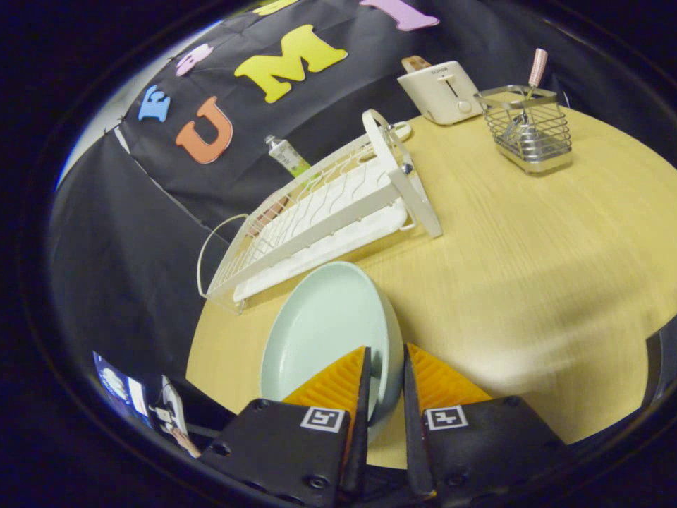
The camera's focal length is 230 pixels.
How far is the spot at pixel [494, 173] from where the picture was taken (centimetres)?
21.7 centimetres.
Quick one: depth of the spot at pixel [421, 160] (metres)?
0.351 metres.
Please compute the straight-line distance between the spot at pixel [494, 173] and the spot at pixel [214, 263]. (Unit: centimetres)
117.4 centimetres.
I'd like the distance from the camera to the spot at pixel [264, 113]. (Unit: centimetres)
64.0 centimetres.
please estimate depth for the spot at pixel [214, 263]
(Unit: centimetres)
103.2 centimetres.
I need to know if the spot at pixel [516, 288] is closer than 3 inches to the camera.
No.
